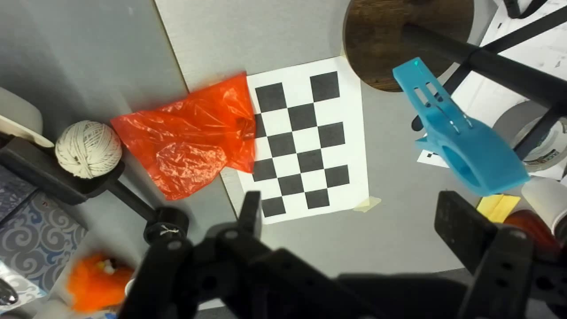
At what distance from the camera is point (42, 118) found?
0.473 meters

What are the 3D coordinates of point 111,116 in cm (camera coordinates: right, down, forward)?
(-25.4, -6.4, 47.7)

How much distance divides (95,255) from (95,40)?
0.393 meters

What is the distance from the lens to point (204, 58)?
447mm

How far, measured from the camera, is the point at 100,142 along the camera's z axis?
1.435 ft

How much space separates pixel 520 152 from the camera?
23.5 centimetres

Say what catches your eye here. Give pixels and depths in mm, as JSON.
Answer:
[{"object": "checkerboard sheet", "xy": [305, 145], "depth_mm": 522}, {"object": "orange plastic bag", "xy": [195, 137], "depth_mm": 481}]

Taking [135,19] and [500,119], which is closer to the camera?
[135,19]

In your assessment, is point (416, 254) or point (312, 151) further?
point (416, 254)

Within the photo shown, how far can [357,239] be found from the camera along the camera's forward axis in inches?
25.00

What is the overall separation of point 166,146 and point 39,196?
22.8cm

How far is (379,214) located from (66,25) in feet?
1.849

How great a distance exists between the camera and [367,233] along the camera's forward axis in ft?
2.065

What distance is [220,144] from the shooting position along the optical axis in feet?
1.615

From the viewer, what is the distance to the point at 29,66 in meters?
0.436

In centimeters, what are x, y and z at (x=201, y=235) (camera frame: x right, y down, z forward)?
(-15.2, 13.9, 59.7)

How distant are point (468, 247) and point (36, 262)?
0.560 metres

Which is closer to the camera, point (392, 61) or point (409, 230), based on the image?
point (392, 61)
